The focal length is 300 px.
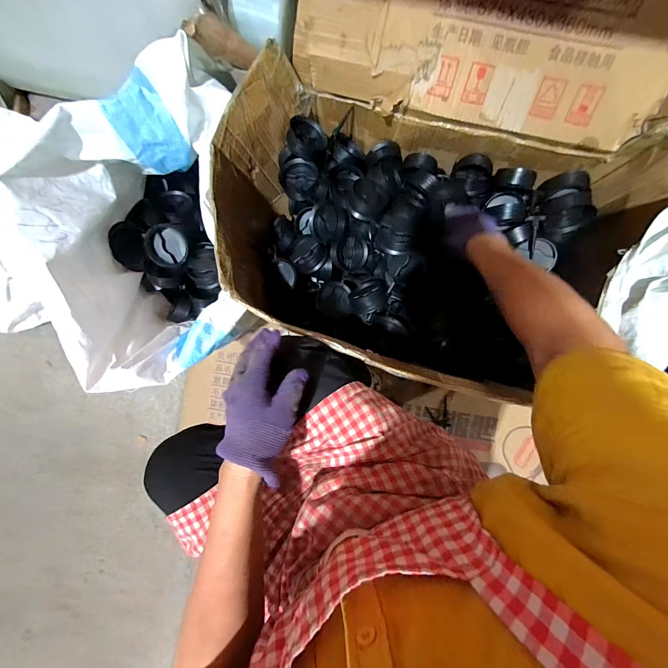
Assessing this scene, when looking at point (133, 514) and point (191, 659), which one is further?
point (133, 514)

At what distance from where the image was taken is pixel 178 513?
409mm

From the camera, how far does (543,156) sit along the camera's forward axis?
51.0cm

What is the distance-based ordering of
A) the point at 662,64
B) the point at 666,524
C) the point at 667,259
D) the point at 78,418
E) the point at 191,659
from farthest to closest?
1. the point at 78,418
2. the point at 662,64
3. the point at 667,259
4. the point at 191,659
5. the point at 666,524

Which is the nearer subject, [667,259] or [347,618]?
[347,618]

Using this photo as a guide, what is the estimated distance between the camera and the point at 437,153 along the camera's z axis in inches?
22.91

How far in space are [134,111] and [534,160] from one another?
0.659 meters

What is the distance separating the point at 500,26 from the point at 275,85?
341 mm

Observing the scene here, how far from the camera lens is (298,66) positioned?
1.594ft

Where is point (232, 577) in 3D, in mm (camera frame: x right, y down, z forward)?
(-92, 221, 268)

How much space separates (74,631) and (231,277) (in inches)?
48.08

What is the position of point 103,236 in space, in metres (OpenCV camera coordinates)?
(-0.426, -0.181, 0.548)

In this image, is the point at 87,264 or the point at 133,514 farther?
the point at 133,514

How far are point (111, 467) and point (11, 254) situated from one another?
2.101ft

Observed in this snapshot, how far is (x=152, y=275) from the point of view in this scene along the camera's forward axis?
1.859ft

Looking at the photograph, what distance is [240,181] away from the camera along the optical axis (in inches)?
20.62

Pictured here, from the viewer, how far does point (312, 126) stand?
550 mm

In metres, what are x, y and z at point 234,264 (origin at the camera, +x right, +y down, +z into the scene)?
(-0.165, -0.116, 0.494)

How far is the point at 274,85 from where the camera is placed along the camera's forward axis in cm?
47.5

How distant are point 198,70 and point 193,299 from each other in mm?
403

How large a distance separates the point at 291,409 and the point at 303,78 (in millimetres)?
548

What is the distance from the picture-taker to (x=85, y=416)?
81.6 centimetres

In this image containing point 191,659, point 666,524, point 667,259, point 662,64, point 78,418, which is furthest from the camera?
point 78,418
